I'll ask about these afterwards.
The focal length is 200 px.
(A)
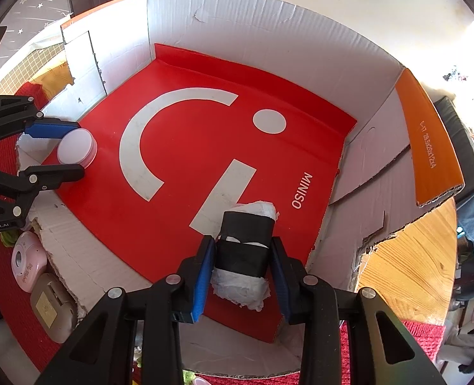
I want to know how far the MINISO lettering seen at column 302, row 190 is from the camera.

The depth of the MINISO lettering seen at column 302, row 190 is 153mm.

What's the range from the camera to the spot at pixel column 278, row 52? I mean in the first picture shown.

The depth of the spot at pixel column 278, row 52 is 151mm.

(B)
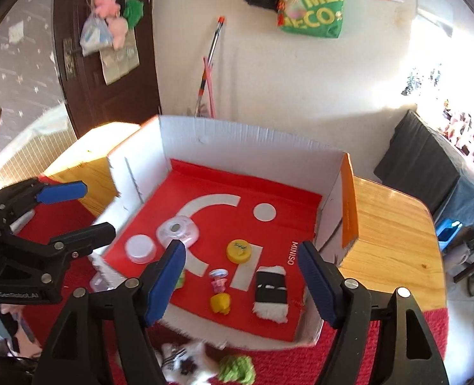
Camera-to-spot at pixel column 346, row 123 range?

The spot at pixel column 346, row 123 has a depth from the camera of 1056mm.

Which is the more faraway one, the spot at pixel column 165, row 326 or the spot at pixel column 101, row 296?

Of the spot at pixel column 165, row 326 and the spot at pixel column 101, row 296, the one sitting further away is the spot at pixel column 165, row 326.

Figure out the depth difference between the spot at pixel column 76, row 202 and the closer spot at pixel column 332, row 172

Depth-wise, the spot at pixel column 76, row 202 exceeds the spot at pixel column 332, row 172 by 52mm.

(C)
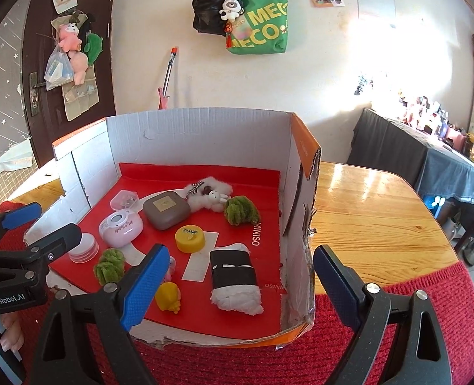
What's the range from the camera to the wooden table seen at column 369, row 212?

Measured from the camera, the wooden table seen at column 369, row 212 is 238mm away.

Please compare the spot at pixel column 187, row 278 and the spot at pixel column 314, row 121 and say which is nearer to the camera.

From the camera's viewpoint, the closer of the spot at pixel column 187, row 278 and the spot at pixel column 314, row 121 is the spot at pixel column 187, row 278.

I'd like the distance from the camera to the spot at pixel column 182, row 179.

The image puts the spot at pixel column 182, row 179 at a depth of 281mm.

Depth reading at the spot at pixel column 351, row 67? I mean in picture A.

The spot at pixel column 351, row 67 sits 123mm from the camera.

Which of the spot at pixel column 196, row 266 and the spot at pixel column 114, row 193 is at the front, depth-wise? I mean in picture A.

Comparing how far the spot at pixel column 196, row 266 and the spot at pixel column 114, row 193 are from the camera, the nearer is the spot at pixel column 196, row 266.

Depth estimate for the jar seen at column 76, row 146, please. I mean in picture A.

The jar seen at column 76, row 146 appears at a camera distance of 127mm.

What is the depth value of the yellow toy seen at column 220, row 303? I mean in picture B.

In camera coordinates, the yellow toy seen at column 220, row 303 has a depth of 187mm.

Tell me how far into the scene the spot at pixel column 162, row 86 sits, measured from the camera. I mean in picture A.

The spot at pixel column 162, row 86 is at a depth of 190mm.

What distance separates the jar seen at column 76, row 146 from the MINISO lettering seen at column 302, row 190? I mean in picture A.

The direct distance between the jar seen at column 76, row 146 and the MINISO lettering seen at column 302, row 190 works out to 199mm.

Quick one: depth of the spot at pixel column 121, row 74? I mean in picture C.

In camera coordinates, the spot at pixel column 121, row 74 has a depth of 1126mm.

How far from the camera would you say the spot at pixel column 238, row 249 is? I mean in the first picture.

The spot at pixel column 238, row 249 appears at a camera distance of 103mm.

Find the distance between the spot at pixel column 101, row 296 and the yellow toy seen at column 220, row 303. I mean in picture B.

Straight-line distance, the spot at pixel column 101, row 296 to the yellow toy seen at column 220, row 303: 150mm.

